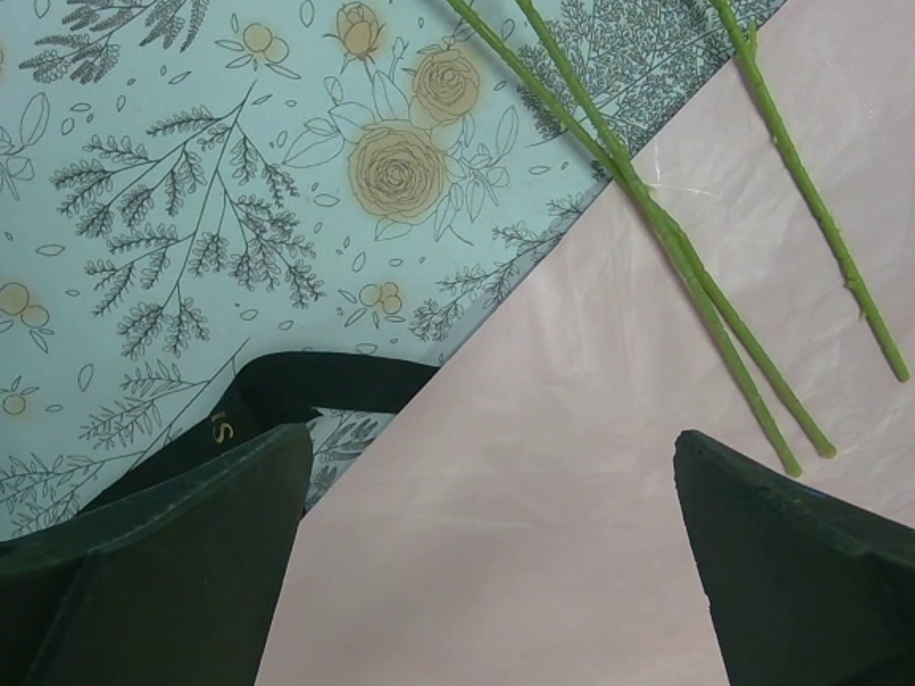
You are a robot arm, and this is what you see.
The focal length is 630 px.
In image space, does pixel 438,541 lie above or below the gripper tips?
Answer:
below
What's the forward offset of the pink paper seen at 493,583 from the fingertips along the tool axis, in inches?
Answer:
1.0
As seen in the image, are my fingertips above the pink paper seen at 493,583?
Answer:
yes
